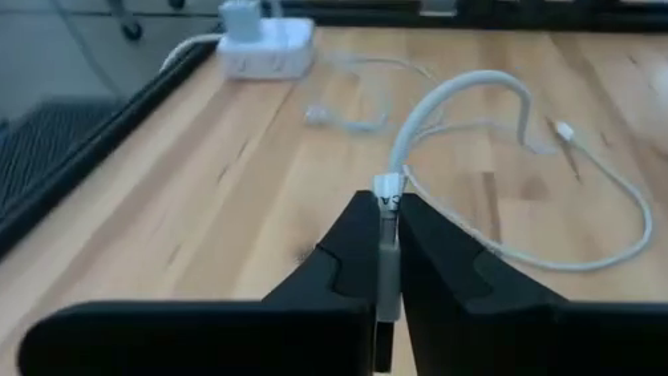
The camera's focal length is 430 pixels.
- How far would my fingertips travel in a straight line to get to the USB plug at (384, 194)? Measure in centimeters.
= 0.9
